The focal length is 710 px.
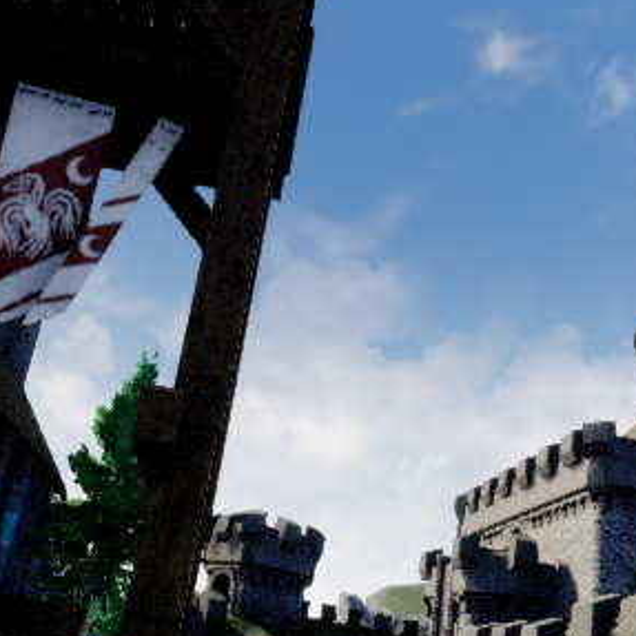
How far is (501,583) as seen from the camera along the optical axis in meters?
40.7

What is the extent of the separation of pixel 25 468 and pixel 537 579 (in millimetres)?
30327

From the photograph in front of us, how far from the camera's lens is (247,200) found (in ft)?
16.7

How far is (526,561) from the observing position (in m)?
40.3

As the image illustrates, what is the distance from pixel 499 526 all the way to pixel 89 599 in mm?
33572

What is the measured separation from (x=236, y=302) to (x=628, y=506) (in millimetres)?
39183

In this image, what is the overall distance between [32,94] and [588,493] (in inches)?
1494

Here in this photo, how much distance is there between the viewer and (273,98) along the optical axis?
5.52 meters

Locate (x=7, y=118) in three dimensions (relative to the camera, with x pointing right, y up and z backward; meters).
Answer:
(-3.72, 2.33, -8.60)

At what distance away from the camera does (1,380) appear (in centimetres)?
2184

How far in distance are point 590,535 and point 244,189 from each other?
38607 millimetres

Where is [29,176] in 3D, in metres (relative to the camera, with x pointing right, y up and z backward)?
(-3.14, 1.51, -7.74)

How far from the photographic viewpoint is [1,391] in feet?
68.1

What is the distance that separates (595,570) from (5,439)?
30.8m

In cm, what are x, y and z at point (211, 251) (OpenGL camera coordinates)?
(-74, 43, -488)

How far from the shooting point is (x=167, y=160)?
869cm

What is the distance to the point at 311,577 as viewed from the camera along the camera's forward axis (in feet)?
153

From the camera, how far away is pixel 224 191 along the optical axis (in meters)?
5.11
